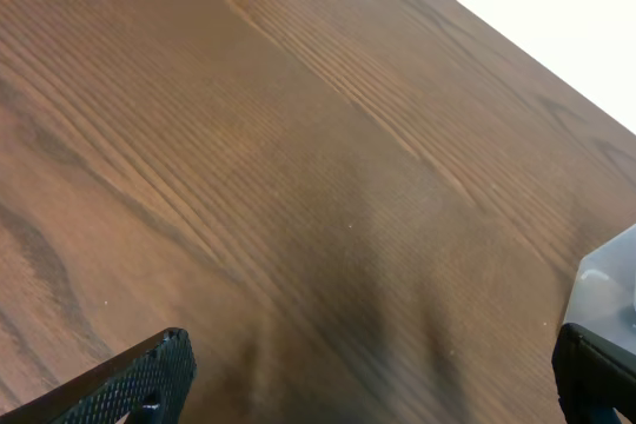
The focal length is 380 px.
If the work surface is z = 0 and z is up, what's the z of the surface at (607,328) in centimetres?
4.4 cm
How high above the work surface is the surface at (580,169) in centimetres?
0.0 cm
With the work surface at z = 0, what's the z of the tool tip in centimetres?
11.5 cm
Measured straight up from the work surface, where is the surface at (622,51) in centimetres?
6.9 cm
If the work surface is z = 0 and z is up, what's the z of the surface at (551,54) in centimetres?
1.7 cm
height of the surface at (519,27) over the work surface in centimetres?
2.0 cm
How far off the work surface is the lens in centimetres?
20.6 cm
